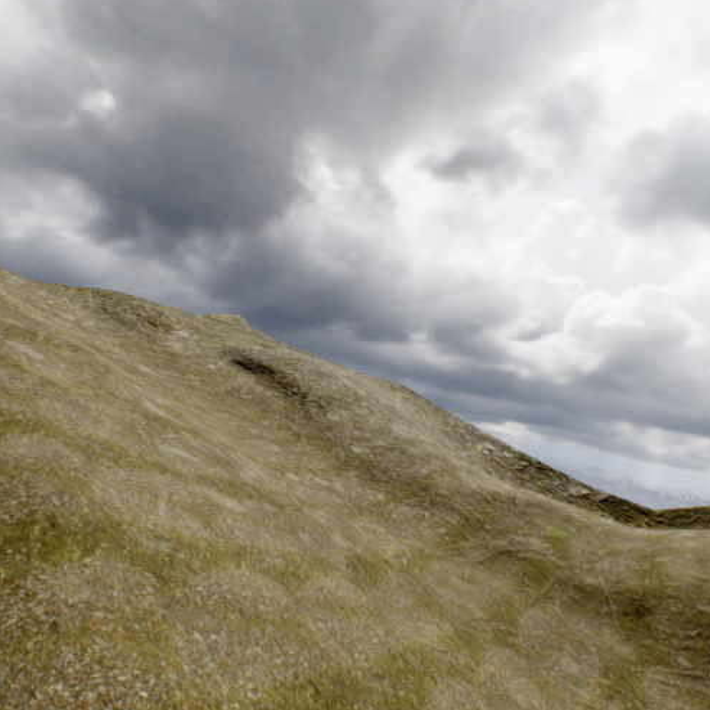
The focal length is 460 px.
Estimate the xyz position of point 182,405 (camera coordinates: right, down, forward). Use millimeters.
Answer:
(-7962, 2376, 20668)

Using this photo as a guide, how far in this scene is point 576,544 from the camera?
19.0 metres

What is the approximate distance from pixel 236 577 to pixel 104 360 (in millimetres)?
10464

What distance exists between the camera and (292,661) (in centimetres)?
725

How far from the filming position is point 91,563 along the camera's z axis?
20.3 ft

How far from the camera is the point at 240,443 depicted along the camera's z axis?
1916 cm

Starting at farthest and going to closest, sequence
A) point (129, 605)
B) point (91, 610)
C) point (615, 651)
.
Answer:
point (615, 651), point (129, 605), point (91, 610)

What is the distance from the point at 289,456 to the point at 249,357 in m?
15.7

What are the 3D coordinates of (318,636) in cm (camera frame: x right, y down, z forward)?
(-69, 511, 833)

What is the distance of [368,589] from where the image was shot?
39.5 feet

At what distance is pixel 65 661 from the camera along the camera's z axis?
15.7 feet

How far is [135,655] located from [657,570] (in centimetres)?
1797

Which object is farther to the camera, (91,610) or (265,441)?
(265,441)

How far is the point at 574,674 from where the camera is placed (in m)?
12.1

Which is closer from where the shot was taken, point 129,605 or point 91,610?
point 91,610

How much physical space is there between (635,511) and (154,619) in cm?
4290

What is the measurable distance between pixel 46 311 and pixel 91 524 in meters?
24.8

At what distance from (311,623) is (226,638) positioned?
2302mm

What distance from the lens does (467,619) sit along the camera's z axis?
42.7 ft

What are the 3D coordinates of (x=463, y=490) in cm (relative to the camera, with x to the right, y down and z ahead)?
(494, 639, 2204)

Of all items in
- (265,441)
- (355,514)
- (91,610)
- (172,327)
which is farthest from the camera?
(172,327)

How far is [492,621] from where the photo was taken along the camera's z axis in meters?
13.4
